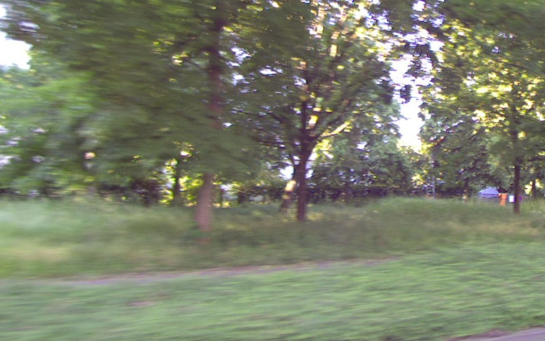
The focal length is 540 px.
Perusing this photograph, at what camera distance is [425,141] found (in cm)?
3991

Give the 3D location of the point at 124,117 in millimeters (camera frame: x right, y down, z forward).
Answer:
(-2266, -781, 9151)

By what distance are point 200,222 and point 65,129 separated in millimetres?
3189

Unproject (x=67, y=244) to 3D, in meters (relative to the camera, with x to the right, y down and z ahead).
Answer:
(-3.51, 1.26, 10.26)

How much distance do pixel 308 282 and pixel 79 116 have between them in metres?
5.62

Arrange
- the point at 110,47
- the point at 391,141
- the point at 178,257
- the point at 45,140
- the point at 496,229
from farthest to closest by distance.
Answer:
the point at 391,141, the point at 496,229, the point at 45,140, the point at 178,257, the point at 110,47

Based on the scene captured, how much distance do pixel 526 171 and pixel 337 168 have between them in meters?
10.6

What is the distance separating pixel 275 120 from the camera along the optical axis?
21.0 meters

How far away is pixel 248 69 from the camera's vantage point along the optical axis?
514 inches

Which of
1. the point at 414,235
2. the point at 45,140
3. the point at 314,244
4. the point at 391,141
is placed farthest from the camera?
the point at 391,141

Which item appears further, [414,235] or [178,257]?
[414,235]

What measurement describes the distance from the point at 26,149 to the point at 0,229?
6.59ft

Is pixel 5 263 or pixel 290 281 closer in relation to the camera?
pixel 290 281

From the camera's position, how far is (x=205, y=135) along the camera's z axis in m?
10.6

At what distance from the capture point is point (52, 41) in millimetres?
9202

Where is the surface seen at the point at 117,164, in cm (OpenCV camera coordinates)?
(-279, -9, 1070)

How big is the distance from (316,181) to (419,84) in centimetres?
1682

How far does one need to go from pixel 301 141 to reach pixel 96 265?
988 centimetres

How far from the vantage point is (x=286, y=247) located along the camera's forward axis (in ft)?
38.3

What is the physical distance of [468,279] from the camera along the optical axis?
6.63 meters

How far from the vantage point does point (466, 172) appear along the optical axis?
34.7m

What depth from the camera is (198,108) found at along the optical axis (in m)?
11.6
